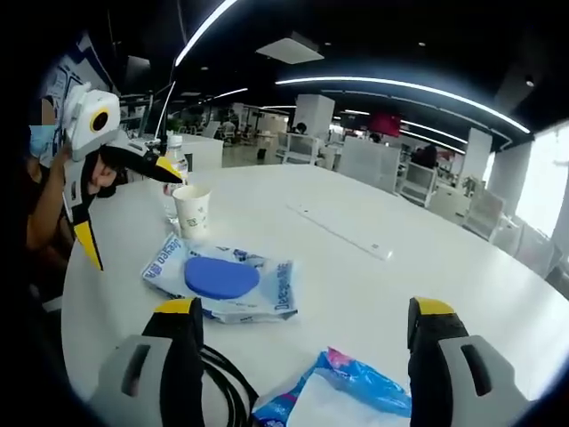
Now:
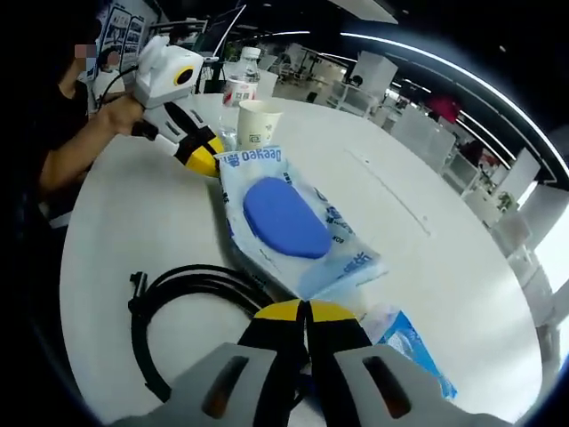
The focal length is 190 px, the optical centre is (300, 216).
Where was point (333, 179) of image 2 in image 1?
[271, 240]
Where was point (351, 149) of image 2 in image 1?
[291, 203]
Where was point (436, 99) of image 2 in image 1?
[376, 119]
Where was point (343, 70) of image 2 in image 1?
[286, 119]
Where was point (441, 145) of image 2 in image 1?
[390, 162]
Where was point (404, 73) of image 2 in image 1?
[342, 104]
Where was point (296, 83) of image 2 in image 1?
[245, 142]
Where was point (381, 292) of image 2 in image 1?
[328, 333]
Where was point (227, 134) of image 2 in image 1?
[173, 220]
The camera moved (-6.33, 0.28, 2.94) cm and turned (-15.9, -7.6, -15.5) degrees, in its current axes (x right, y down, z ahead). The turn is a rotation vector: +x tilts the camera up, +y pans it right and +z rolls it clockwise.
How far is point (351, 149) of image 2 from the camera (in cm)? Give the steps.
Match in image 1: (291, 203)
Lens distortion: too large to triangulate
Depth ≈ 47.2 cm
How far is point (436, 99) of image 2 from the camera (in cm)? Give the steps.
Match in image 1: (376, 119)
Lens distortion: too large to triangulate
Depth ≈ 201.4 cm
